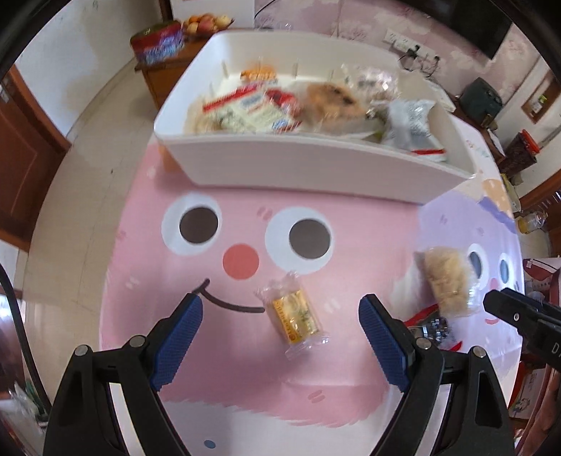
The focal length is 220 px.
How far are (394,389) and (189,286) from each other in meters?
0.231

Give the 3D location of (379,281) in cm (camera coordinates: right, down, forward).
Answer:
(9.8, 5.2, 19.8)

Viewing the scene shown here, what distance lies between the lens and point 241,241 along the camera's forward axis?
0.204 metres

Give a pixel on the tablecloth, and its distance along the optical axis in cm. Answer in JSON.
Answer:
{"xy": [193, 361], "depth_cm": 16.2}

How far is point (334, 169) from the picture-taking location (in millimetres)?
179

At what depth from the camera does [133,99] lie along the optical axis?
120.7cm

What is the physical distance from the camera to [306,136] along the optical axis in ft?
0.474

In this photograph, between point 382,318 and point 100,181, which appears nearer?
point 382,318

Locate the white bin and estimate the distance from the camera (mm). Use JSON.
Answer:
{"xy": [308, 170], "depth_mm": 184}

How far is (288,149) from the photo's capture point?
0.510ft

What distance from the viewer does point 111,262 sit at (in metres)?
0.186

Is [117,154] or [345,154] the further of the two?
[117,154]

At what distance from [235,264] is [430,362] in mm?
172

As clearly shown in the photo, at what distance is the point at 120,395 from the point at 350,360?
246 millimetres

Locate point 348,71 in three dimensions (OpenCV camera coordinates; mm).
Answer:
(111, -254, 280)

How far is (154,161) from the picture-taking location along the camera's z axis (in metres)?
0.232

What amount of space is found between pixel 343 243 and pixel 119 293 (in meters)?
0.236

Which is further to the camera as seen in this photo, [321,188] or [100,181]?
[100,181]

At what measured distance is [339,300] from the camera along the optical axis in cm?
19.0

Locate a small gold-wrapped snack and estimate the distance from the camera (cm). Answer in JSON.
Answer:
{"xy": [296, 316], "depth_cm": 16.7}
